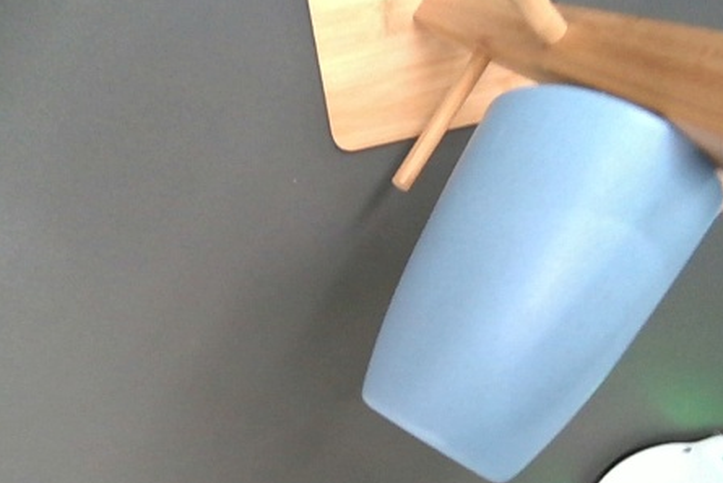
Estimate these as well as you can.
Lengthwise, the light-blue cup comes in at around 10.9 cm.
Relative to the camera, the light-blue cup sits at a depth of 17.0 cm.
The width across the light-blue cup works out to 7.2 cm.
